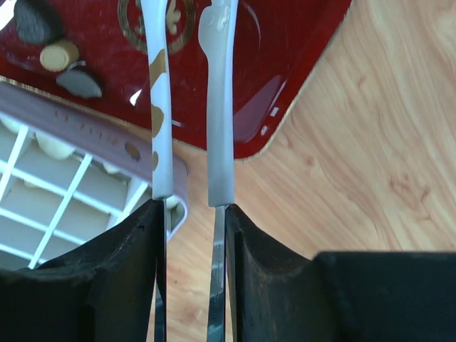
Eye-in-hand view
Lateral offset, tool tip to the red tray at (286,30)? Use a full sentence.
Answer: Centering the tool tip on the red tray calls for a sideways translation of 6.7cm right.
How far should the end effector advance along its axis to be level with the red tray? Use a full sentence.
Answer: The remaining forward travel before the fingers are even with the red tray is 14.6cm.
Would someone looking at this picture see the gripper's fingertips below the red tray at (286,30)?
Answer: Yes.
